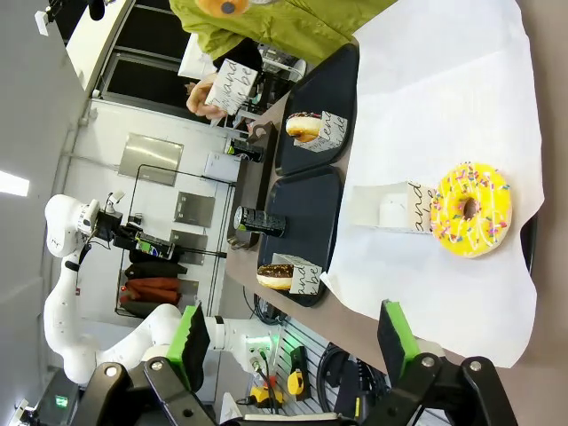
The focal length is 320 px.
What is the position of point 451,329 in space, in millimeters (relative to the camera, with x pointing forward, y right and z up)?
(281, 172, -107)

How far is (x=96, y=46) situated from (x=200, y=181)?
7.253 ft

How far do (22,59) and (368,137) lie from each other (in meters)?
2.550

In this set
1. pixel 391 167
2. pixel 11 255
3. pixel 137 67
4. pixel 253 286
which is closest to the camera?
pixel 391 167

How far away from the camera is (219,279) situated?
13.934 feet

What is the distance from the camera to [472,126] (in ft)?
0.968

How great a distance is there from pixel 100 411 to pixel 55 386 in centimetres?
484.4

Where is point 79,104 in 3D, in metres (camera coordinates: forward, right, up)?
(3.073, -2.307, 1.373)

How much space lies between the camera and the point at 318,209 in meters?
0.592

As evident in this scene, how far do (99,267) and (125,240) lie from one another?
11.527 ft

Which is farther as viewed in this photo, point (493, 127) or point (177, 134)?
point (177, 134)

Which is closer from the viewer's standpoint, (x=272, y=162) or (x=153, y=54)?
(x=272, y=162)

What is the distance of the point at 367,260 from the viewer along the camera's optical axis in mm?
420

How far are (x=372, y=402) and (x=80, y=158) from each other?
416.8 centimetres

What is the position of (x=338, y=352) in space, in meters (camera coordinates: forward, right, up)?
(0.660, 0.129, -0.282)

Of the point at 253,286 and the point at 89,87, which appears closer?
the point at 253,286

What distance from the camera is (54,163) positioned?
286.9cm

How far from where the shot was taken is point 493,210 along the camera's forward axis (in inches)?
9.50

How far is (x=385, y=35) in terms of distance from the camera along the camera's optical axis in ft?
1.394

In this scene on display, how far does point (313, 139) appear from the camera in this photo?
22.44 inches

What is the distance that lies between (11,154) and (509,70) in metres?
2.955

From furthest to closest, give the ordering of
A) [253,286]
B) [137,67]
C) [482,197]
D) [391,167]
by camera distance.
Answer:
[137,67] → [253,286] → [391,167] → [482,197]

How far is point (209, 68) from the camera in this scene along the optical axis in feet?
8.180
